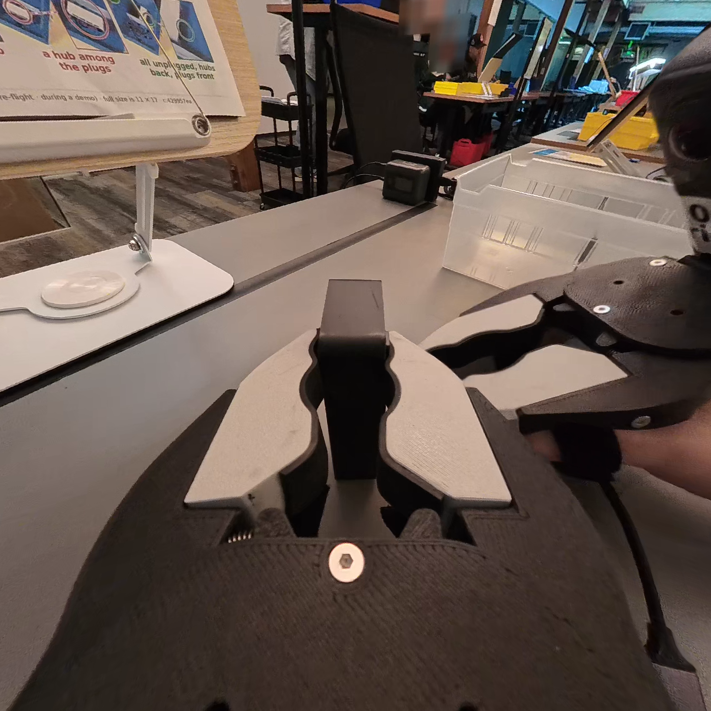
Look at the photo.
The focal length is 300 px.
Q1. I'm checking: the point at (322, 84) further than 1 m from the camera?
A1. Yep.

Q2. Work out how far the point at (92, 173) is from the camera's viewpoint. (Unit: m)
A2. 2.852 m.

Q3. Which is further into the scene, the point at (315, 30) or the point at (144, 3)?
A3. The point at (315, 30).

